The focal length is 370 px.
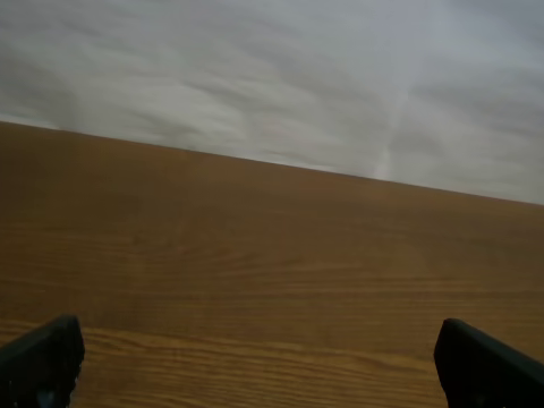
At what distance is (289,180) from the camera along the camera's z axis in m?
0.600

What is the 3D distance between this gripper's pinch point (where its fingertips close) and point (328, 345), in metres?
0.250

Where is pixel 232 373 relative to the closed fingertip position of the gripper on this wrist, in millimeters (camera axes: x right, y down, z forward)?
(-26, 95, 184)

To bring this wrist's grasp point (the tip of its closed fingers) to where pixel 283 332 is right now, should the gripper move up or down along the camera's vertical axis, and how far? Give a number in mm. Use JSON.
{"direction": "down", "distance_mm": 78}

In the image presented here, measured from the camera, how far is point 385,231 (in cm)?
51.6

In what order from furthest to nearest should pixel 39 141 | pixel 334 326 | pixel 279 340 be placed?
pixel 39 141 > pixel 334 326 > pixel 279 340

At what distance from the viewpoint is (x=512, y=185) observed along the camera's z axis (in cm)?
69.5

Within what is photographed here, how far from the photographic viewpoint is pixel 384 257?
1.515 feet

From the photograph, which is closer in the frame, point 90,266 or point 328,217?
point 90,266

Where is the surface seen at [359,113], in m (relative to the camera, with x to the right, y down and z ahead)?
(0.145, -0.150, 0.616)

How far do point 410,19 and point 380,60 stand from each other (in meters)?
0.068

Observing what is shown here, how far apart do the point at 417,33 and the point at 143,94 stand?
1.430 feet

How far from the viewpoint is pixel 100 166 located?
0.519m

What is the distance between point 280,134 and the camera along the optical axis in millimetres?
626

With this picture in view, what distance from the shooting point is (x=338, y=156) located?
2.135ft

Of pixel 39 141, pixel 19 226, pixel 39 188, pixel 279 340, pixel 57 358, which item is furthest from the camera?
pixel 39 141

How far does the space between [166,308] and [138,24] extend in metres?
0.431

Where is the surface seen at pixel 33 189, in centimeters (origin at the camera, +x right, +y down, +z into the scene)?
(-29.4, -1.7, 43.7)

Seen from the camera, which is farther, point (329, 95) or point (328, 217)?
point (329, 95)

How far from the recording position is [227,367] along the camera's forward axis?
11.15 inches

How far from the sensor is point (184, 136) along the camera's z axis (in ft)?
2.037

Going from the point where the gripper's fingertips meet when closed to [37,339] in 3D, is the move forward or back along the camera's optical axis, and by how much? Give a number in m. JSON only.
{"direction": "back", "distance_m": 0.017}

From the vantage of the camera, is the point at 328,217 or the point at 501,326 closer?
the point at 501,326

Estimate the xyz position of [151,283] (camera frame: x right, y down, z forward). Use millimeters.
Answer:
(-115, 76, 344)

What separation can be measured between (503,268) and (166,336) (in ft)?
1.453

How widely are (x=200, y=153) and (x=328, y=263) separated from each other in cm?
31.2

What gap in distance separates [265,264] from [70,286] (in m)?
0.193
